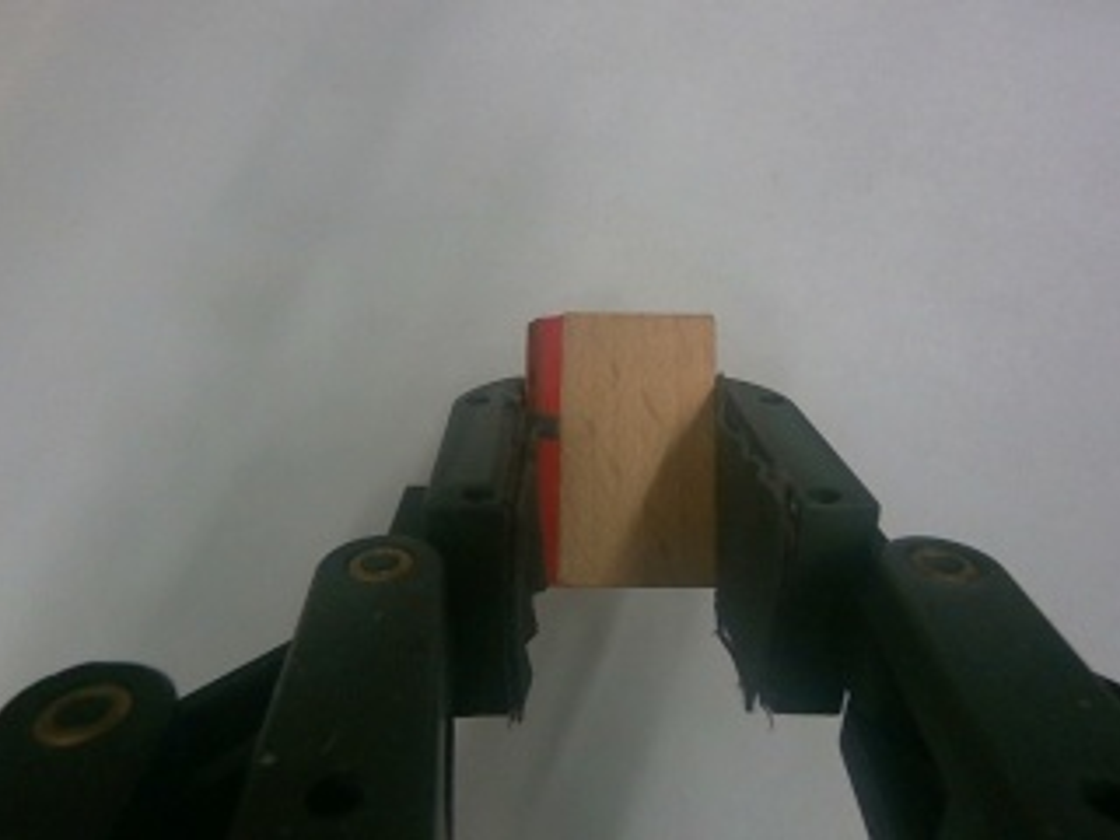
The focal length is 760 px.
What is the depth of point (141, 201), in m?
0.16
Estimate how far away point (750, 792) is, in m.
0.13
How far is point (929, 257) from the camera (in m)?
0.15
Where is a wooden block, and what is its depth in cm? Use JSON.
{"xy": [635, 428], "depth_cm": 8.5}
